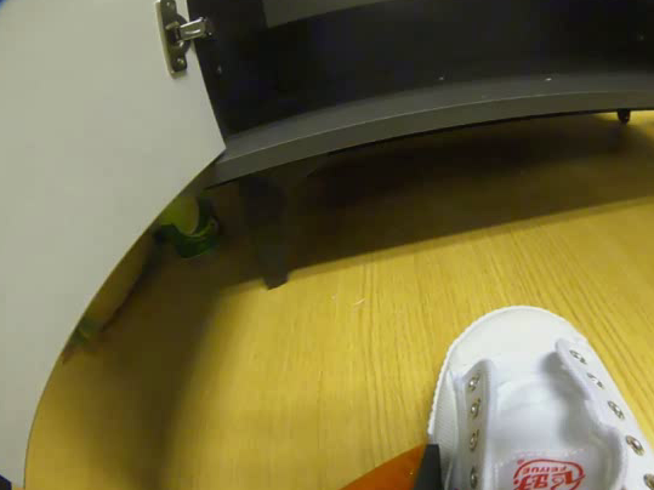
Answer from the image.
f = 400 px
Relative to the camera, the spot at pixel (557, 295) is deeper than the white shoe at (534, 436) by 11 centimeters.
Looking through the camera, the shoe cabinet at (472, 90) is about 24 centimeters away.
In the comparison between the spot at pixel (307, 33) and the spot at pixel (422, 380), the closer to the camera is the spot at pixel (422, 380).
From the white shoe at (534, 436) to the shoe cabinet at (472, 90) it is 24 centimeters.
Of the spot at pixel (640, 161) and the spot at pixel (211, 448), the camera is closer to the spot at pixel (211, 448).
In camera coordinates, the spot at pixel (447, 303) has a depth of 24 centimeters.
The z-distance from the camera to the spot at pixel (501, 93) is 21 centimeters.
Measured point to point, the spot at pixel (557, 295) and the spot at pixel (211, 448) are 25 centimeters apart.
